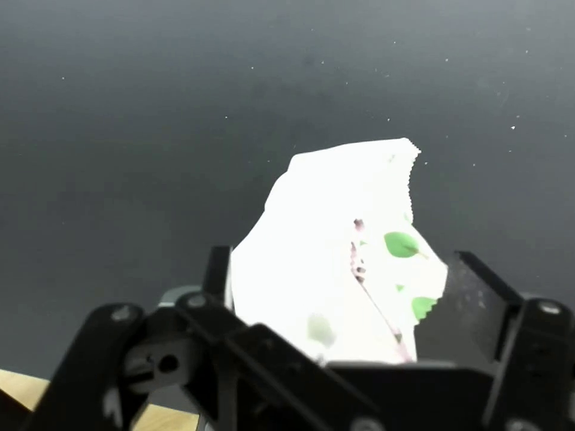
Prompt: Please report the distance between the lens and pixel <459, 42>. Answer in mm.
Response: 408 millimetres.

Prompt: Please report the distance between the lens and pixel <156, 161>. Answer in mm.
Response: 432 millimetres.

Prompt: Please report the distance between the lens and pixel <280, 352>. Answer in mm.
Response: 90 millimetres.

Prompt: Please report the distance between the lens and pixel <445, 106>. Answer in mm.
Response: 423 millimetres.

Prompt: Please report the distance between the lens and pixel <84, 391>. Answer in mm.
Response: 82 millimetres.

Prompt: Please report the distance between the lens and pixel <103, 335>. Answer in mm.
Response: 99 millimetres.

